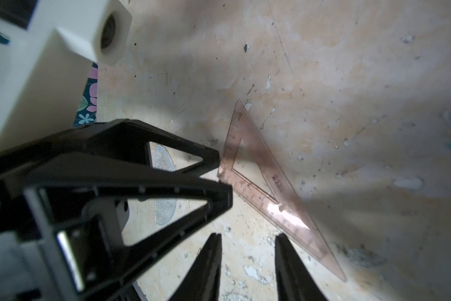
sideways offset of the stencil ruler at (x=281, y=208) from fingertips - 27 mm to the right
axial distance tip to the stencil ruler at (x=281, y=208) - 31 mm
